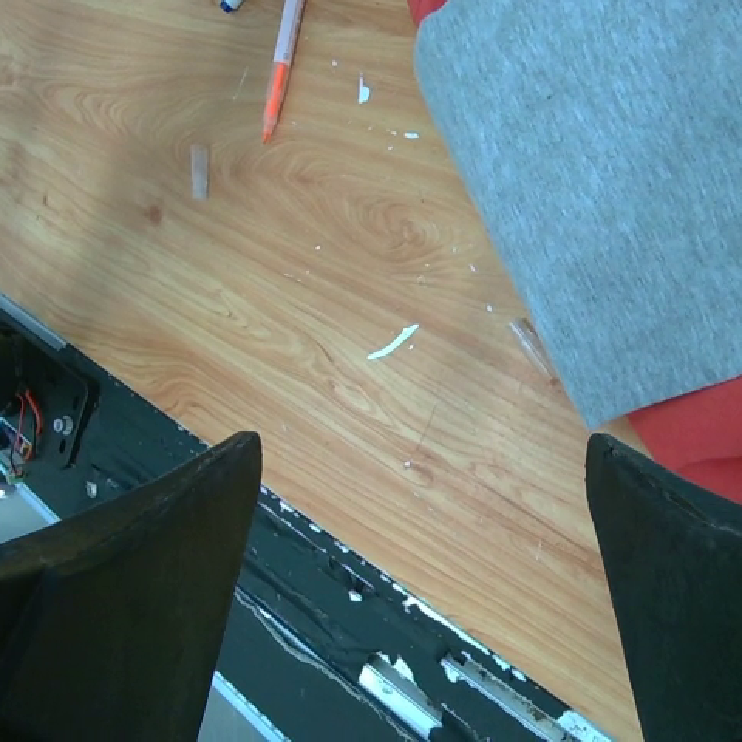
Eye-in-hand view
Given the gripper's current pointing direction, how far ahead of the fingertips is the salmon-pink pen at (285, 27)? 0.285 metres or so.
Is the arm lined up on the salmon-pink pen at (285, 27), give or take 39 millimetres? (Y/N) N
